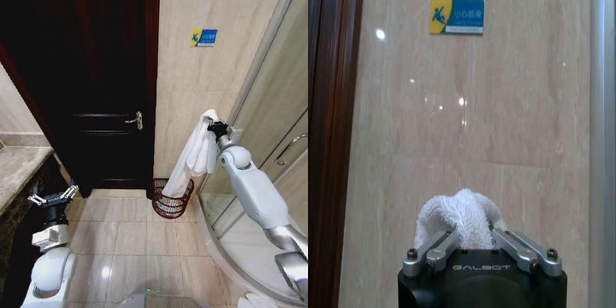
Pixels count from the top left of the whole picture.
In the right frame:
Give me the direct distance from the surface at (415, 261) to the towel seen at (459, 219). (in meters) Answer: roughly 0.043 m
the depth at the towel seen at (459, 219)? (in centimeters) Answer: Somewhere near 15.4 cm.
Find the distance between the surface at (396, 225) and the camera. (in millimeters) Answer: The depth is 454 mm.
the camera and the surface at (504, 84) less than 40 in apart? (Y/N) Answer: Y
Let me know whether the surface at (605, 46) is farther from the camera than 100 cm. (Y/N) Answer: N
